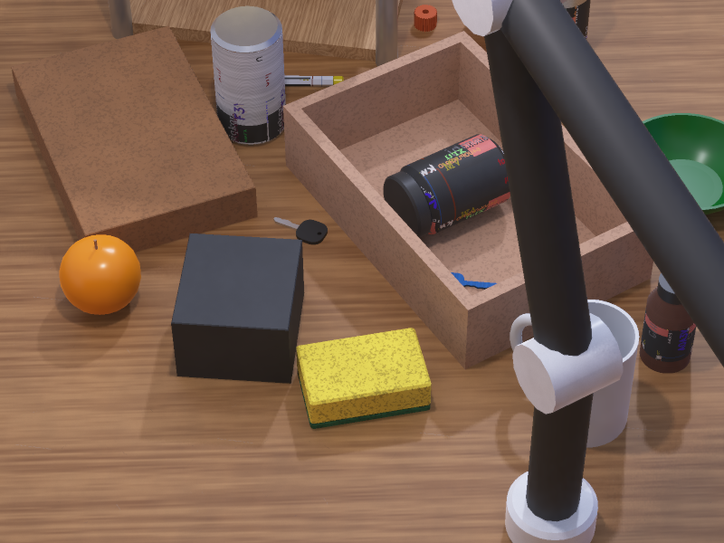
Query: Give the 3D distance separating the key at x=306, y=230 and the box at x=134, y=141.
1: 0.06 meters
2: 0.10 meters
3: 0.33 meters
4: 0.18 meters
Result: 4: 0.18 meters
Query: Does the gear at x=425, y=18 lie farther from the camera than the surface at x=90, y=248?
1: No
2: Yes
Result: 2: Yes
Query: How far away does the key at x=306, y=230 sit from the point where this was shot?
1: 1.77 meters
2: 1.22 meters
Result: 1: 1.77 meters
Query: Range to the box at x=134, y=141?
1: 1.80 meters
2: 3.02 meters
Result: 1: 1.80 meters
Query: So how far is the surface at x=518, y=336 from the jar at x=449, y=185?
1: 0.09 meters
2: 0.18 meters
3: 0.36 meters
Result: 2: 0.18 meters
